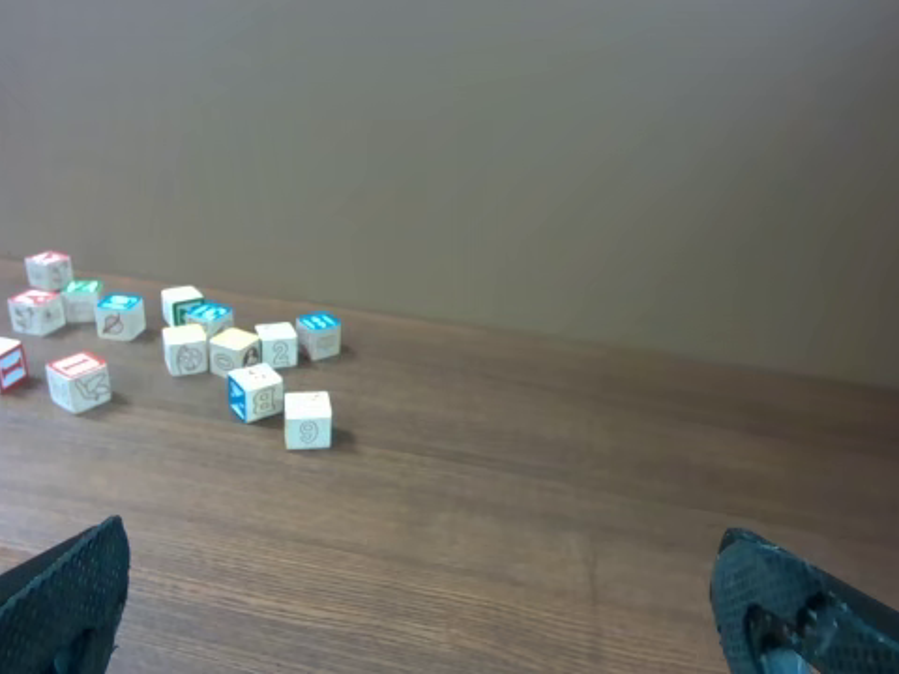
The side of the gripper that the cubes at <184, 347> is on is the left.
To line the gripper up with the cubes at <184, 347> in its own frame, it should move 0.190 meters left and 0.137 meters down.
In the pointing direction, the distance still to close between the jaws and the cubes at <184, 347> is 0.360 meters.
